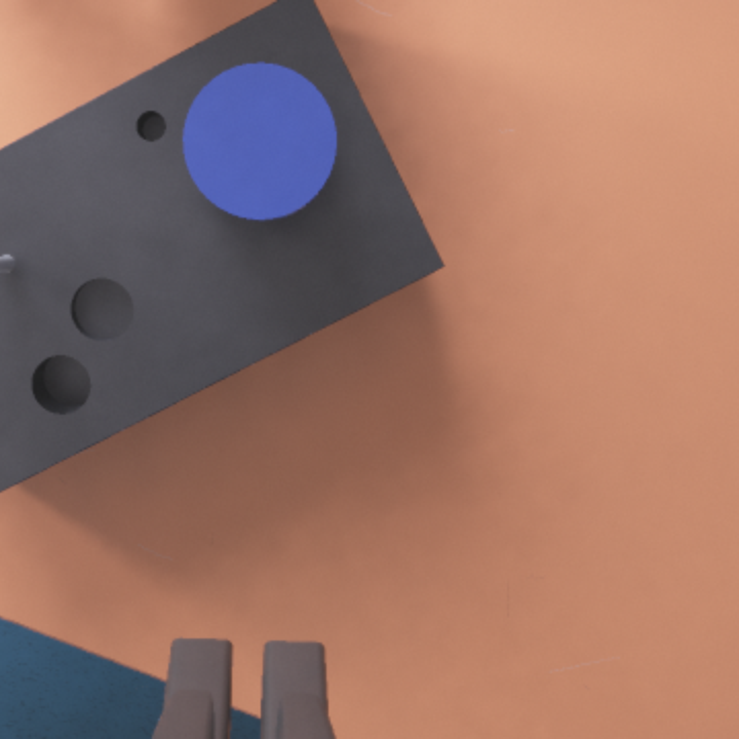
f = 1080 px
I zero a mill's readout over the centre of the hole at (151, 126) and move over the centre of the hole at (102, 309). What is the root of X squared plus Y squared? 72 mm
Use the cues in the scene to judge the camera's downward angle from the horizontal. 82°
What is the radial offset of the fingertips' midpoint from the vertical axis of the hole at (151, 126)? 116 mm
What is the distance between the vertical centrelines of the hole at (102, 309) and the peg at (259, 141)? 86 mm
